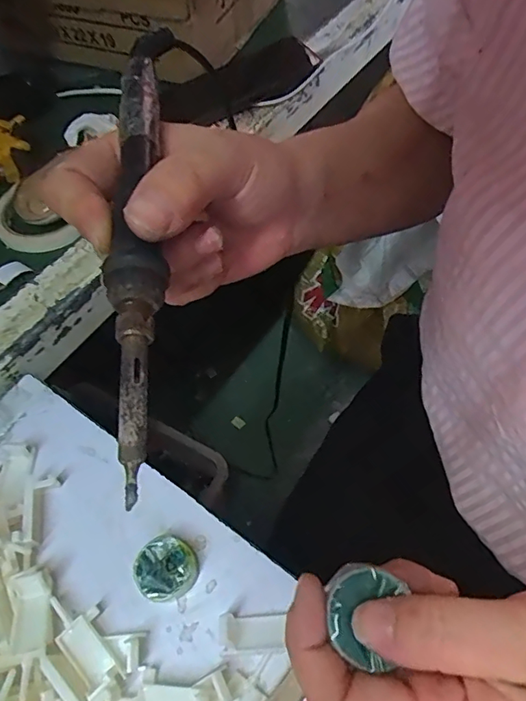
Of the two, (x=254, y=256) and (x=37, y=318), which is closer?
(x=254, y=256)

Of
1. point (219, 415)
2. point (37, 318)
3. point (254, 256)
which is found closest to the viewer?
point (254, 256)

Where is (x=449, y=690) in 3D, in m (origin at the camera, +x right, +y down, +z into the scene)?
(0.058, 0.106, 0.155)

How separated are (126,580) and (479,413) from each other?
224mm

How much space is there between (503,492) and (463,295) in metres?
0.115

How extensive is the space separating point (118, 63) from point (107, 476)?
0.480 metres

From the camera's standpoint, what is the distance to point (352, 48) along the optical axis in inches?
21.81

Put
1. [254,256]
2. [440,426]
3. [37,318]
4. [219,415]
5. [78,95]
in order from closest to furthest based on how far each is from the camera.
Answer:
1. [254,256]
2. [440,426]
3. [37,318]
4. [78,95]
5. [219,415]

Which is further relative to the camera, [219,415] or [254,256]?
[219,415]

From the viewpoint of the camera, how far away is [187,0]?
46.1 centimetres

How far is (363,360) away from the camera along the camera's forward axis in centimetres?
106.0

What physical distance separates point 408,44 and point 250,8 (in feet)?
1.146

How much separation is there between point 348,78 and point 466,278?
0.442 m

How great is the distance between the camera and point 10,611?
27.4cm

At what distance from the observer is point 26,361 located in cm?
38.1

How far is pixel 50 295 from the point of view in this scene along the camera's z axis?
389 mm

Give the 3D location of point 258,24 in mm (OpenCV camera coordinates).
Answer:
(-5, -393, 601)

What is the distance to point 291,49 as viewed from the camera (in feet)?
2.174

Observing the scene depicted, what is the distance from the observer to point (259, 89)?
64.1 centimetres

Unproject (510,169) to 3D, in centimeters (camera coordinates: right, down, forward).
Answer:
(10.5, -7.6, 21.1)

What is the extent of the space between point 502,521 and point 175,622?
0.630 ft

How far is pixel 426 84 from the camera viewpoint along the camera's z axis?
30.4 centimetres
